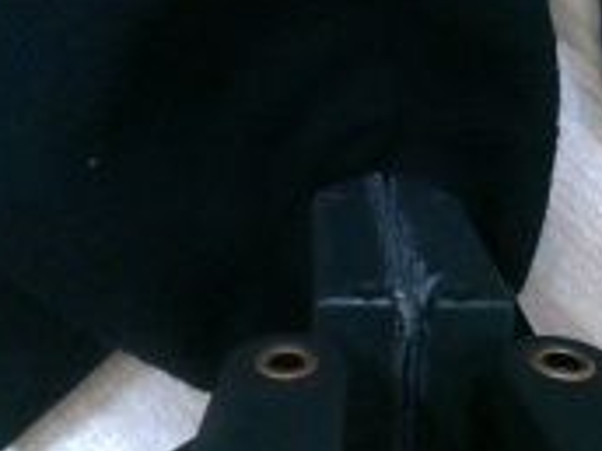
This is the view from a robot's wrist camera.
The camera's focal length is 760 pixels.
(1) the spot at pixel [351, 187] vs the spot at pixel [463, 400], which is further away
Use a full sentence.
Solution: Of the spot at pixel [351, 187] and the spot at pixel [463, 400], the one farther from the camera is the spot at pixel [351, 187].
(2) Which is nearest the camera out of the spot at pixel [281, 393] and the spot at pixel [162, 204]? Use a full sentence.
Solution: Looking at the spot at pixel [281, 393] and the spot at pixel [162, 204], what sits nearer the lens is the spot at pixel [281, 393].
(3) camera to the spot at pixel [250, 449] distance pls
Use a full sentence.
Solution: The depth of the spot at pixel [250, 449] is 6.2cm.
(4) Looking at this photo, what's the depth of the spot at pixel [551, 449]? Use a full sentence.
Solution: Looking through the camera, the spot at pixel [551, 449] is about 6.2cm away.
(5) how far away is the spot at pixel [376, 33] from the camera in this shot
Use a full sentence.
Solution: In camera coordinates, the spot at pixel [376, 33] has a depth of 9.9cm.
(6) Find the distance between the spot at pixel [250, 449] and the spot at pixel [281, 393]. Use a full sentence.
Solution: A string stretched from the spot at pixel [250, 449] to the spot at pixel [281, 393] would measure 0.8cm.
